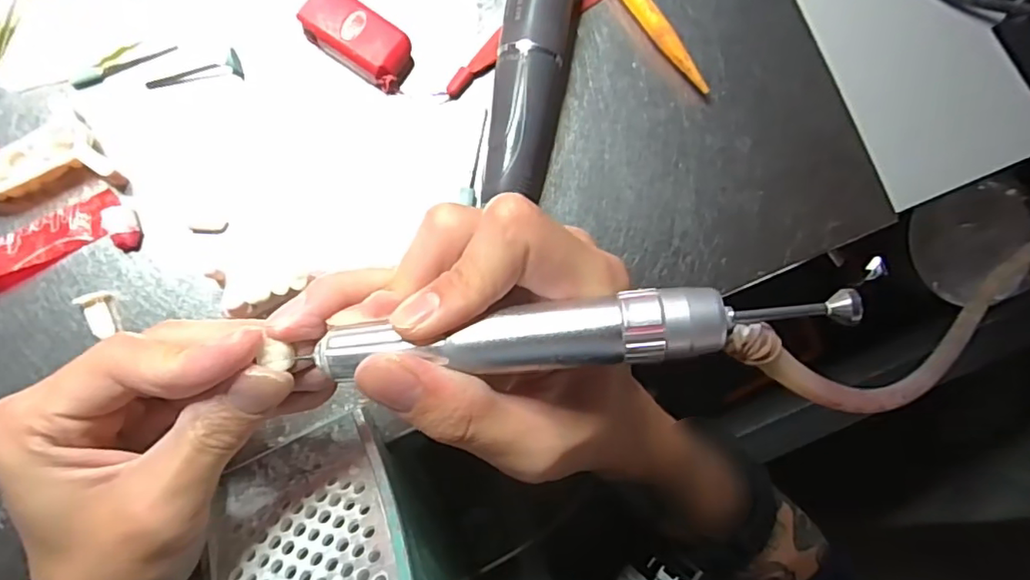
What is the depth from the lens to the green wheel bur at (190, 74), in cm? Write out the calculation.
Edges: (146, 83), (244, 70)
Physical size parallel to the image plane ≈ 4.1 cm
Size in pixels = √((244 - 146)² + (83 - 70)²) = 99 px
Focal length ≈ 580 px
Depth = focal length × physical size / size in pixels = 580 × 4.1 / 99 = 24.0 cm
